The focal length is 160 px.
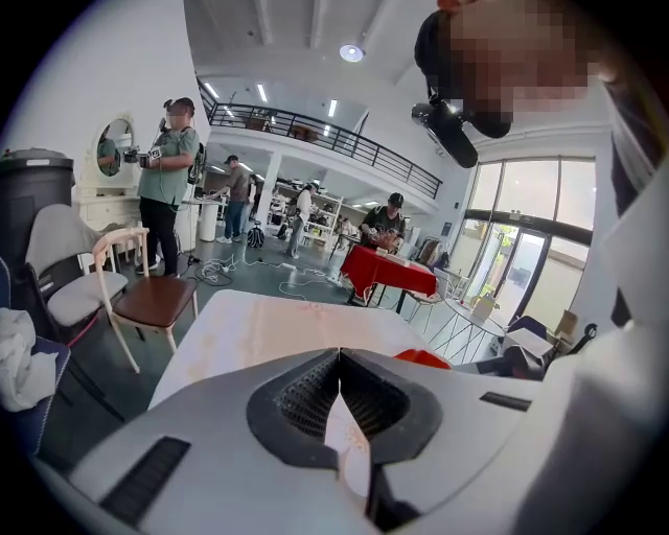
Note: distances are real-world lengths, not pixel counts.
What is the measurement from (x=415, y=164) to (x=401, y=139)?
98.2 centimetres

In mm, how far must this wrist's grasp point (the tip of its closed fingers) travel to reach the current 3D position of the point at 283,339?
258

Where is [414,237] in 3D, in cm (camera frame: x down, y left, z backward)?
(-117.4, -280.6, -527.9)

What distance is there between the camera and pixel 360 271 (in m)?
1.50

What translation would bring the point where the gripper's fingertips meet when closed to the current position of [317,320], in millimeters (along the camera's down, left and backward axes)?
(83, 60, -305)

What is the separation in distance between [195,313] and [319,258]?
119.96 inches

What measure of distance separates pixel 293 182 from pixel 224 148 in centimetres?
294.8

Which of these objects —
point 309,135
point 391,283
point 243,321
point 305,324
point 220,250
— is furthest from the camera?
point 309,135

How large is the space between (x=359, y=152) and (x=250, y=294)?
539.2 centimetres

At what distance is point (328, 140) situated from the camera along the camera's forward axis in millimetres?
4016

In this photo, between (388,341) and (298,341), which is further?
(388,341)

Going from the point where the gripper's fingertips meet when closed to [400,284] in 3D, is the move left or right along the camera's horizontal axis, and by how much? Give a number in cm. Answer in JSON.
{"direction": "right", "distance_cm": 56.9}

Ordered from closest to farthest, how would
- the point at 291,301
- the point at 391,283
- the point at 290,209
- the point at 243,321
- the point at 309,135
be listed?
the point at 243,321
the point at 291,301
the point at 391,283
the point at 290,209
the point at 309,135

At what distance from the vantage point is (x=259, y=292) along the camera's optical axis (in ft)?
5.26

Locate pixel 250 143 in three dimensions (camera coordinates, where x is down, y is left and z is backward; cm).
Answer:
(-348.3, 236.2, -331.8)

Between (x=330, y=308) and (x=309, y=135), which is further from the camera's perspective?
(x=309, y=135)

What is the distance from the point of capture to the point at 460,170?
387.8 centimetres

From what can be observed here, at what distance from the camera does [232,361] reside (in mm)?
223

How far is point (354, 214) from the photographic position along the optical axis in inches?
297.29

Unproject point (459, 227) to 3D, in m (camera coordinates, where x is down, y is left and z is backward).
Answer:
(-1.313, -3.742, -4.008)

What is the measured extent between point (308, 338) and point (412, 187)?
5407mm

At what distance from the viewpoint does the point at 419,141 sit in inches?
164.66

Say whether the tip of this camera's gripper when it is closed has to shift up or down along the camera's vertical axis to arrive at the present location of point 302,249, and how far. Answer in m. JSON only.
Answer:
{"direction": "up", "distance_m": 0.607}

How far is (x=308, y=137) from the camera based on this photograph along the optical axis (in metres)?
3.92

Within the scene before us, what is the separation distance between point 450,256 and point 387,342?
5132mm

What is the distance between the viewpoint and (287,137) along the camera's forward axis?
342.5 centimetres
